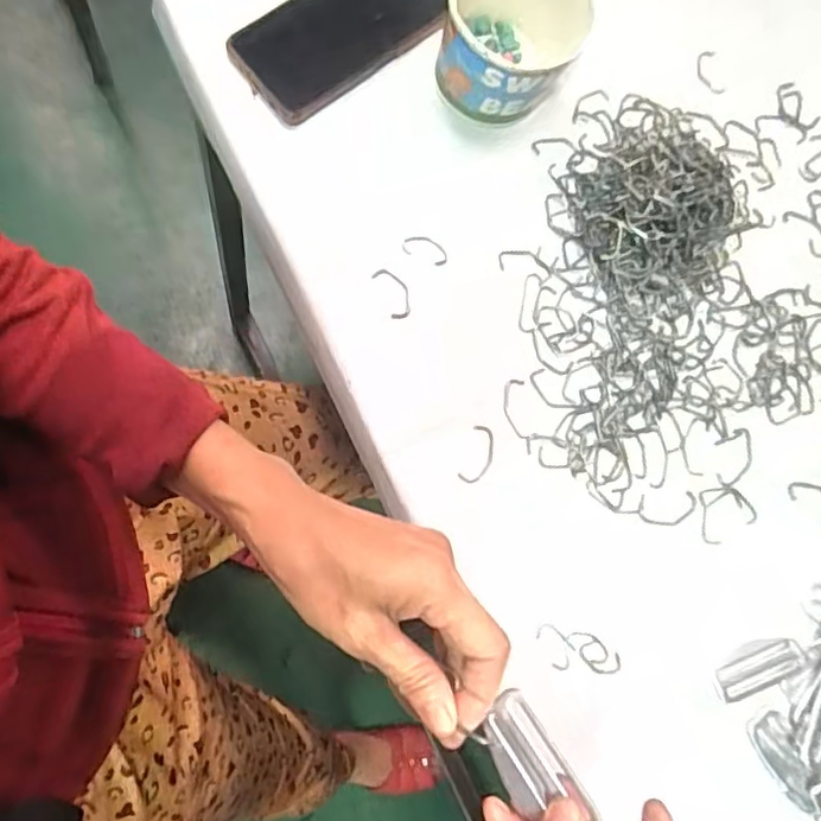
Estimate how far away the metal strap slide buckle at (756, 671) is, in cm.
42.8
